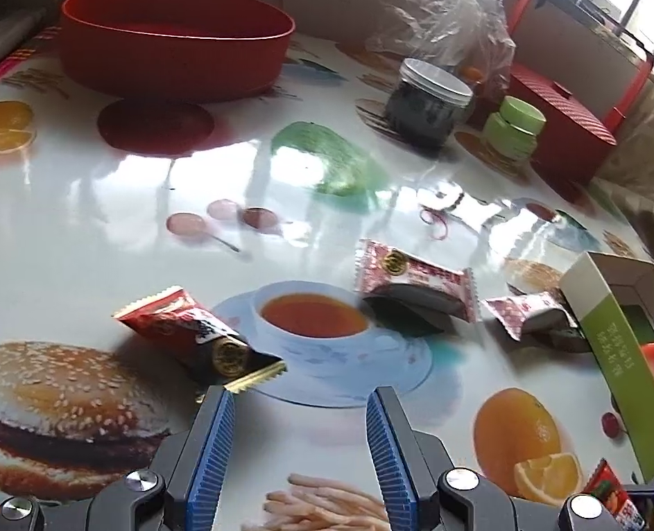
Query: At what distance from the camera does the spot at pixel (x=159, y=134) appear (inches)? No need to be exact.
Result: ~10 inches
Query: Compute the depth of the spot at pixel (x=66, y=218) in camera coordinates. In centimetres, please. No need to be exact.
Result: ~19 centimetres
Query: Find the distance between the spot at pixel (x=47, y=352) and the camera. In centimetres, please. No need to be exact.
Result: ~14 centimetres
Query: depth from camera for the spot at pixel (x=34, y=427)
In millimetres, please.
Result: ~121 millimetres
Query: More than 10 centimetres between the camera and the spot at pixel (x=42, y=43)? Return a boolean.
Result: true
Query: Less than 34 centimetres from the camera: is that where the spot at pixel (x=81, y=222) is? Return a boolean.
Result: true
